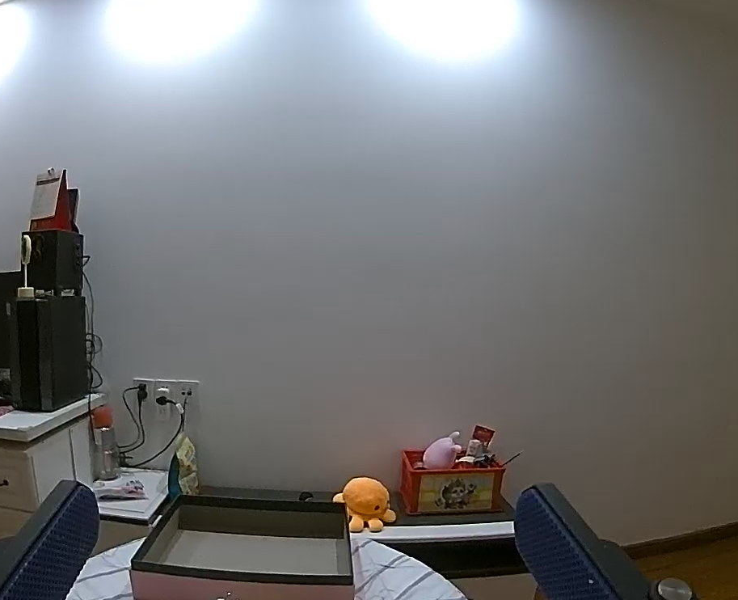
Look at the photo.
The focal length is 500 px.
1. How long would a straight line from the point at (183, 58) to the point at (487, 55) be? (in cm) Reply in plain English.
Around 117 centimetres, point to point.
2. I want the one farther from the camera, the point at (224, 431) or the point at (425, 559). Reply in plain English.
The point at (224, 431) is the farther one.
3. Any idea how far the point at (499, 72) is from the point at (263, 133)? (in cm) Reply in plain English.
Close to 94 centimetres.
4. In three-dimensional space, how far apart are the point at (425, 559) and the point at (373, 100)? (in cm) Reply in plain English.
154 centimetres or so.
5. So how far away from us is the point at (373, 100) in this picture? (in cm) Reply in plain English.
172 centimetres or so.
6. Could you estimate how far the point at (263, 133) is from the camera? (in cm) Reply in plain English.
168 centimetres.
